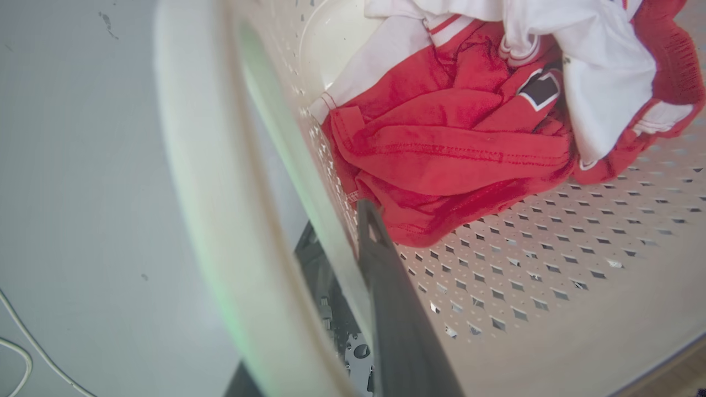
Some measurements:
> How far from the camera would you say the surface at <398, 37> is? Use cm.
~20.2 cm
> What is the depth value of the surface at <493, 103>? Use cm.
~18.3 cm
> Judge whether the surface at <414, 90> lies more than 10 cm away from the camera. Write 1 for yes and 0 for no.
1
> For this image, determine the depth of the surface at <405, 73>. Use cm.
~20.6 cm
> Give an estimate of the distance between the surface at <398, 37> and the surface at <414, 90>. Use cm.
~4.1 cm
